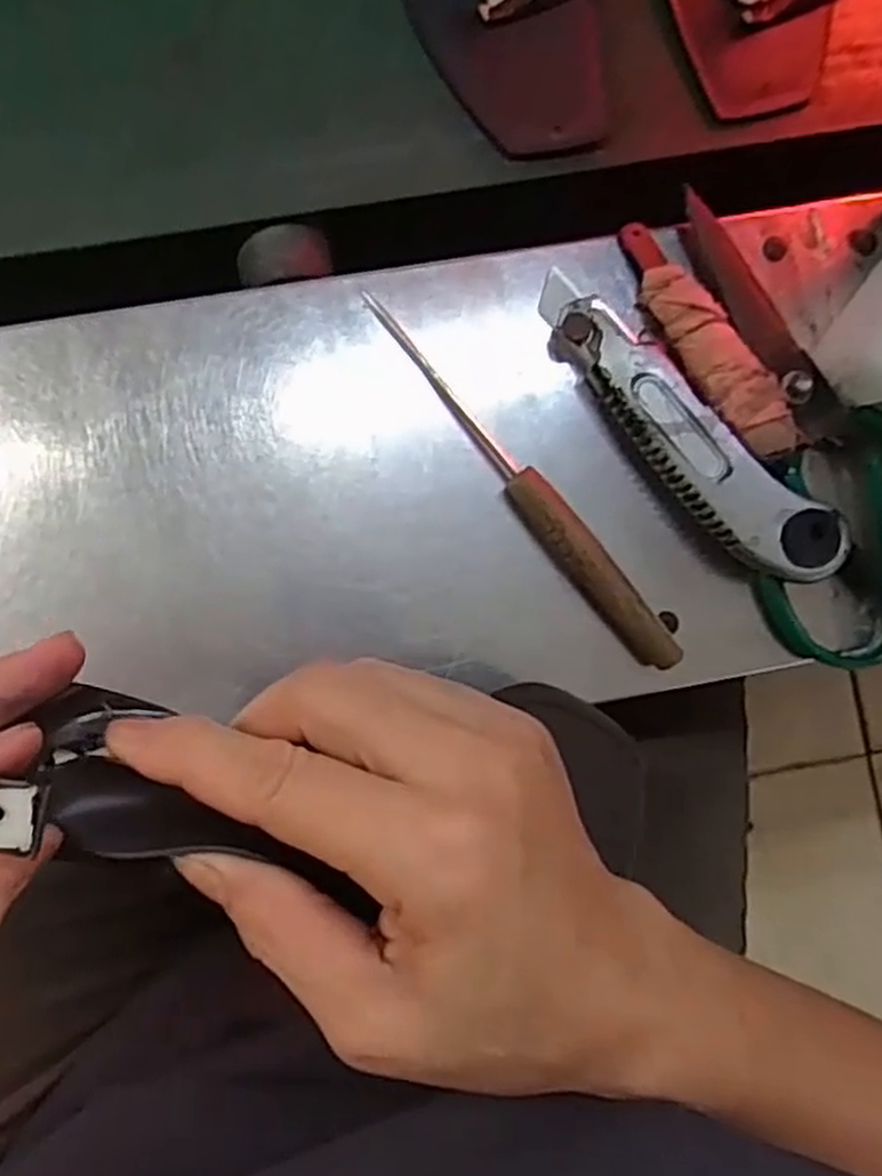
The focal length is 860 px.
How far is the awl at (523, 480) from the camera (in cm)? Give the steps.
Opposite edges: (368, 291), (671, 668)
True size across the line of sight ≈ 20.0 cm
Apparent size = sqrt((671 - 368)^2 + (668 - 291)^2) = 484 px
Distance = focal length * true size / apparent size = 860 * 20.0 / 484 = 35.5 cm
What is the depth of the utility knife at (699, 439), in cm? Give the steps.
Opposite edges: (538, 304), (835, 573)
True size across the line of sight ≈ 16.5 cm
Apparent size = sqrt((835 - 538)^2 + (573 - 304)^2) = 401 px
Distance = focal length * true size / apparent size = 860 * 16.5 / 401 = 35.4 cm
